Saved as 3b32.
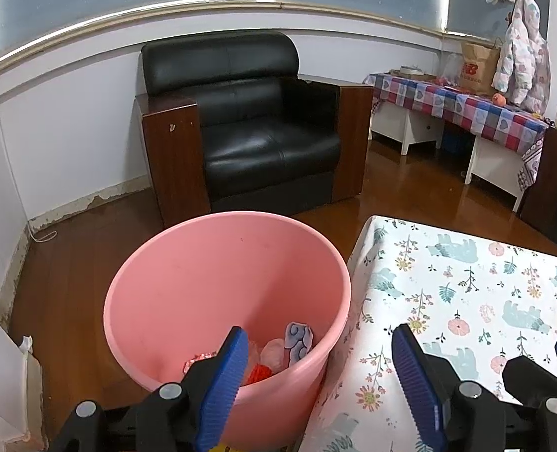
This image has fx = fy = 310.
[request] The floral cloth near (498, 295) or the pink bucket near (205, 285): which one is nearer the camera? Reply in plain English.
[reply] The floral cloth is in front.
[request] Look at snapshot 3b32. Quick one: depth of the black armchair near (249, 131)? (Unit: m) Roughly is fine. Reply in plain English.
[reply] Roughly 1.2 meters from the viewpoint.
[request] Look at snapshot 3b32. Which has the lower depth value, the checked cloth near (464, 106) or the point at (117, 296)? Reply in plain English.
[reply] It's the point at (117, 296).
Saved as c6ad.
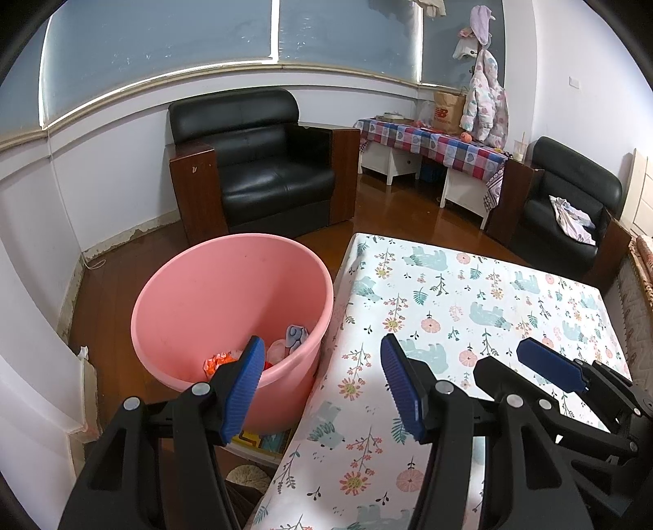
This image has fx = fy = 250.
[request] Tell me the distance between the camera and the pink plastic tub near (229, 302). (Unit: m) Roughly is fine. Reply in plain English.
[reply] 0.4 meters, roughly.
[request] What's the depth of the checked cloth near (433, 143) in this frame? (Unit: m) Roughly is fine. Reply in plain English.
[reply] Roughly 1.5 meters.
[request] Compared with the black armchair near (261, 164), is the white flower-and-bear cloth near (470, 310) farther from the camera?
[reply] no
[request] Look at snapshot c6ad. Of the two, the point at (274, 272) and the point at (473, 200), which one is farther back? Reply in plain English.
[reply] That's the point at (473, 200).
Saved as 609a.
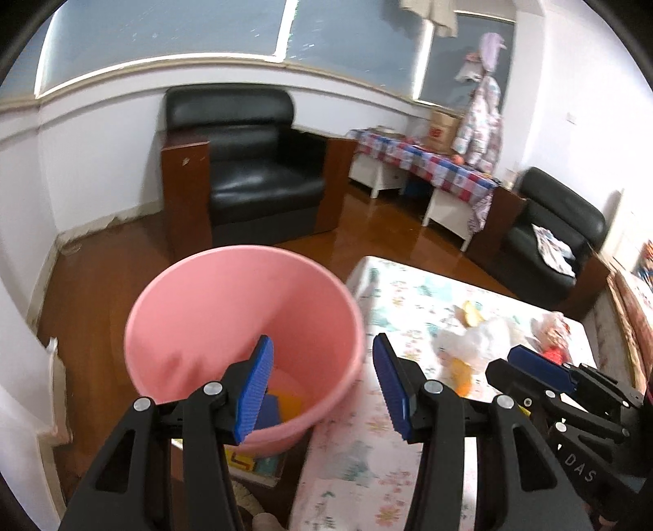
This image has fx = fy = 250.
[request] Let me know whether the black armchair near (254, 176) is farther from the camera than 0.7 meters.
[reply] yes
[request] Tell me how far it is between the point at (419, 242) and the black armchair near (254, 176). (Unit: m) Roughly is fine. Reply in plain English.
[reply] 1.1 meters
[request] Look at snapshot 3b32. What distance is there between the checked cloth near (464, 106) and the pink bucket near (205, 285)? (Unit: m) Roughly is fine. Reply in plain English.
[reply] It's about 1.7 meters.
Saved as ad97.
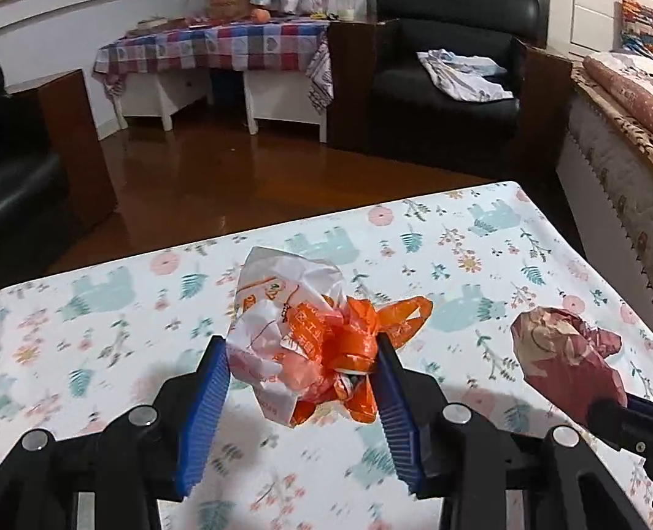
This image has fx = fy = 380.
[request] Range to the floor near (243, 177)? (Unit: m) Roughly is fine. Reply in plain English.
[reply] I'd estimate 1.4 meters.
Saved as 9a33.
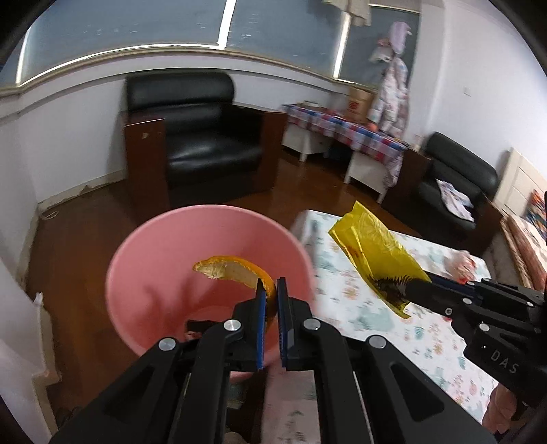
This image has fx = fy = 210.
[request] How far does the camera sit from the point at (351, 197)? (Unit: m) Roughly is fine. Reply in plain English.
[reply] Approximately 1.6 meters.
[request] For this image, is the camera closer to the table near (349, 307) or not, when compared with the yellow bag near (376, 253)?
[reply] no
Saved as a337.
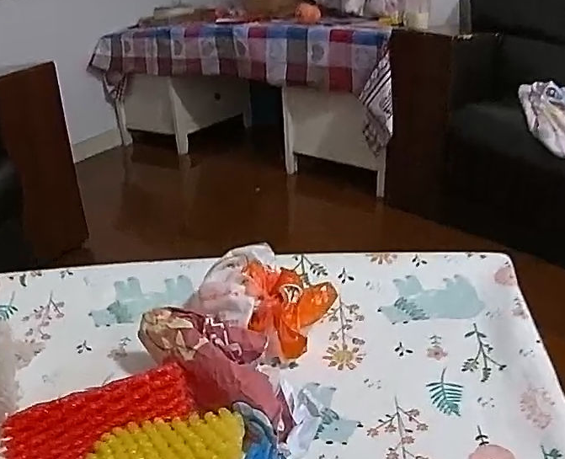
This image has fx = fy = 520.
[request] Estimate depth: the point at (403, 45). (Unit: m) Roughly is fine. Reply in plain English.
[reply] I'd say 1.3 meters.
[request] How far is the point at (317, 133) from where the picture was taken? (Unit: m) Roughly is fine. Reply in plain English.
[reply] It's 1.7 meters away.
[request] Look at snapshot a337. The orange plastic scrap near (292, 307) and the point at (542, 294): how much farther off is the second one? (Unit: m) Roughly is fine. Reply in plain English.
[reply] Depth difference is 0.9 meters.
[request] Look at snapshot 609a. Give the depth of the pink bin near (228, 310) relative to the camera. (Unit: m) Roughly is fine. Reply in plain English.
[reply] It's roughly 0.3 meters from the lens.
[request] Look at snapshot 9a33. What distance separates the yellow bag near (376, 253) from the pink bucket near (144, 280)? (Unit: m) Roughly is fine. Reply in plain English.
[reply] Somewhere around 0.3 meters.
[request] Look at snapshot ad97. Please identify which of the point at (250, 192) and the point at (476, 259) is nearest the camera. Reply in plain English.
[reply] The point at (476, 259) is closer.
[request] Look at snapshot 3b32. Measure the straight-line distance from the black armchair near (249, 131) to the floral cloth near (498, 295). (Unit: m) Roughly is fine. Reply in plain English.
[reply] Just about 1.1 meters.
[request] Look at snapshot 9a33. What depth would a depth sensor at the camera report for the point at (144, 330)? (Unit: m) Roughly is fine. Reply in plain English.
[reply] About 0.2 meters.
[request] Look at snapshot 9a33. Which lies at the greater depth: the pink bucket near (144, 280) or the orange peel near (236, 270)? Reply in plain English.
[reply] That's the pink bucket.
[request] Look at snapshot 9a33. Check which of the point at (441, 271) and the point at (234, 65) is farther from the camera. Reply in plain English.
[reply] The point at (234, 65), by depth.
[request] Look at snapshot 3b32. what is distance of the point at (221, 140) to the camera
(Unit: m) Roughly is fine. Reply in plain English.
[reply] About 1.2 meters from the camera.
